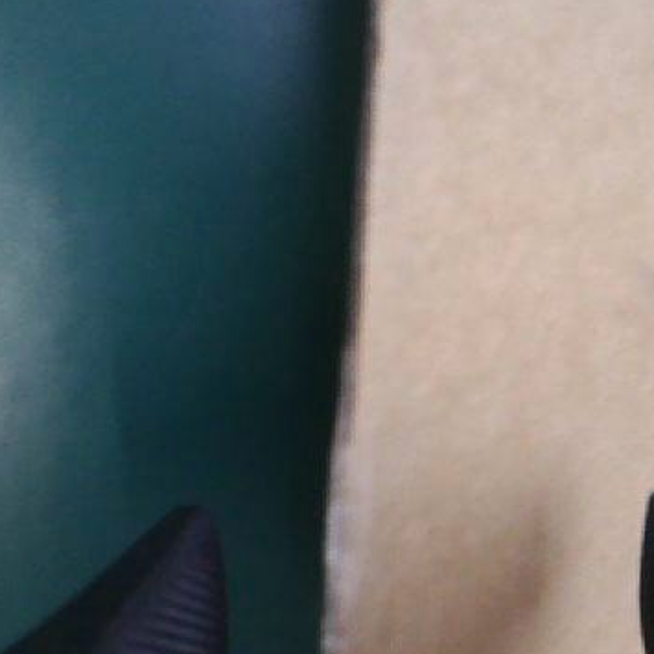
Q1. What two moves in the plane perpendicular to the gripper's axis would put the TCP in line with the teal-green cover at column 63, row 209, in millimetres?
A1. left: 61 millimetres, then up: 36 millimetres

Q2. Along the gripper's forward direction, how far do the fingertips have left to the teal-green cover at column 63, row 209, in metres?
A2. 0.049 metres

